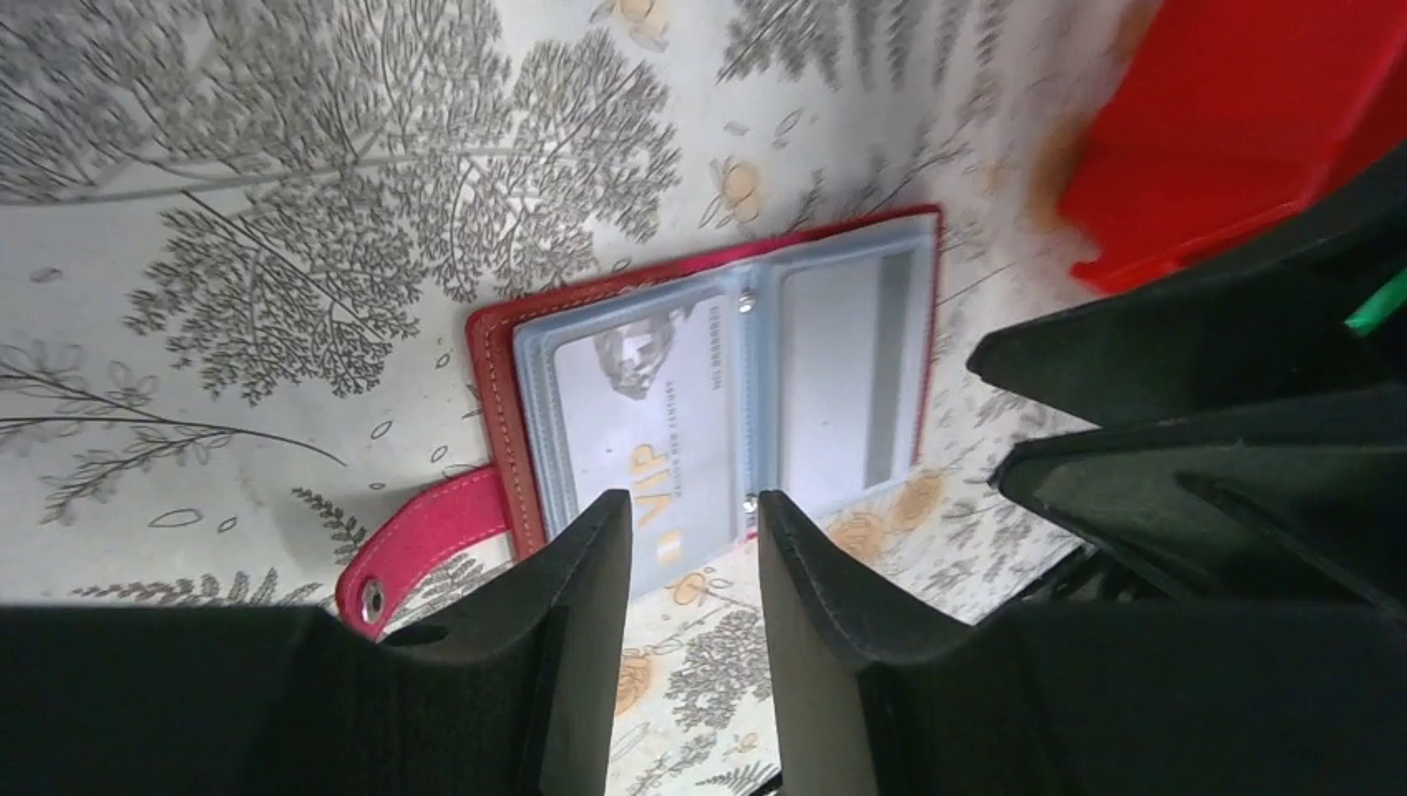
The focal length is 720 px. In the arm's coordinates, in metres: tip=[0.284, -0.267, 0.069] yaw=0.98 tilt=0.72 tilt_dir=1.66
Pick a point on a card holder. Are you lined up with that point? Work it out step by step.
Card holder: pixel (725, 385)
Where the gripper would land, going straight down: (598, 414)
Error right in the picture ~ 0.041 m
Error up in the picture ~ -0.002 m
Picture right, in the arm's axes = (cos(yaw), sin(yaw)) = (cos(0.98), sin(0.98)) = (0.557, 0.830)
Picture up, in the arm's axes = (-sin(yaw), cos(yaw)) = (-0.830, 0.557)
Move = error right * picture right + error up * picture up = 0.041 * (0.557, 0.830) + (-0.002) * (-0.830, 0.557) = (0.024, 0.033) m
New position = tip + move = (0.284, -0.267) + (0.024, 0.033) = (0.308, -0.234) m
Distance to move = sqrt(0.024**2 + 0.033**2) = 0.041 m
Lined up (within 0.02 m)? 0.041 >= 0.02, so no
